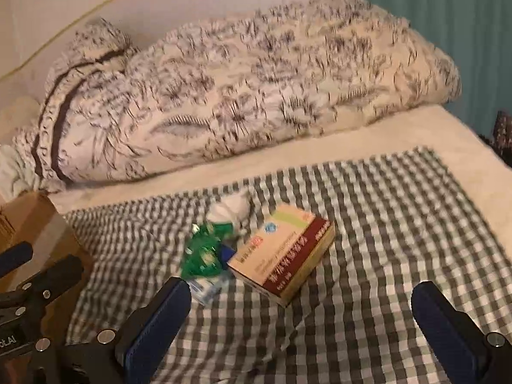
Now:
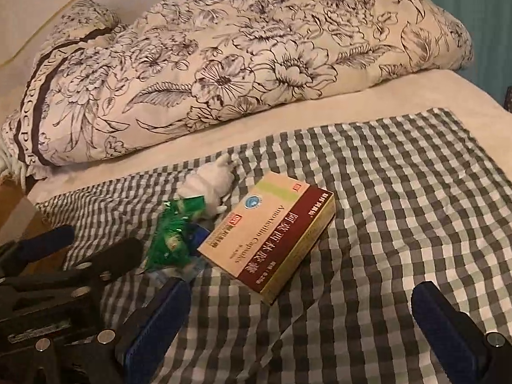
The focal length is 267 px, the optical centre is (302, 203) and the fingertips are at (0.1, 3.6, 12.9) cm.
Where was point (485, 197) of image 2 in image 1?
[456, 224]
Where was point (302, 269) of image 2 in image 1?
[310, 280]
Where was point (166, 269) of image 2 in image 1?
[200, 279]
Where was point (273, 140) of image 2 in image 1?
[283, 175]
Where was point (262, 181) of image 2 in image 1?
[276, 211]
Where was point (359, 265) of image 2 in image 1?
[353, 277]
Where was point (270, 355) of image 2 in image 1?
[288, 342]
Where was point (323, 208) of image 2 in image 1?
[326, 234]
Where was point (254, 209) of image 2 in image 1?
[273, 233]
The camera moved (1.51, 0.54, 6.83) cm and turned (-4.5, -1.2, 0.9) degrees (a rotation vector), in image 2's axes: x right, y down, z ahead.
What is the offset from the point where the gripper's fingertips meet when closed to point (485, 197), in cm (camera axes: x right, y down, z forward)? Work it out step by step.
Match in image 1: (456, 224)
Lens distortion: too large to triangulate
Depth ≈ 21.1 cm
Right of the camera ≈ 17.5 cm
Down from the camera ≈ -0.6 cm
Offset = (right, down, depth) − fingertips = (17.5, -0.6, 21.1) − (0.1, 3.6, 12.9) = (17.4, -4.2, 8.2) cm
Between the fingers? no
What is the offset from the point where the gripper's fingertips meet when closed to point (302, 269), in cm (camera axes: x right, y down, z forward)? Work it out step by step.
Match in image 1: (310, 280)
Lens distortion: small
Corrected for the turn = (310, 280) rotated by (4.5, 1.2, -0.9) degrees = (316, 258)
Parallax in x = 316 − 302 = 14 px
Pixels from centre = 316 − 302 = 14 px
Depth = (focal length × move right − pixels from centre × move ahead) ÷ parallax = (267 × 1.51 − 14 × 6.83) ÷ 14 = (403.17 − 95.62) ÷ 14 = 307.55 ÷ 14 = 22.0 cm
Right of the camera = (x − centre x) × depth ÷ focal length = (302 − 302) × 22.0 ÷ 267 = 0.0 cm
Down from the camera = (y − centre y) × depth ÷ focal length = (269 − 203) × 22.0 ÷ 267 = 5.4 cm
Offset = (right, down, depth) − fingertips = (0.0, 5.4, 22.0) − (0.1, 3.6, 12.9) = (-0.1, 1.8, 9.1) cm
Between the fingers? no
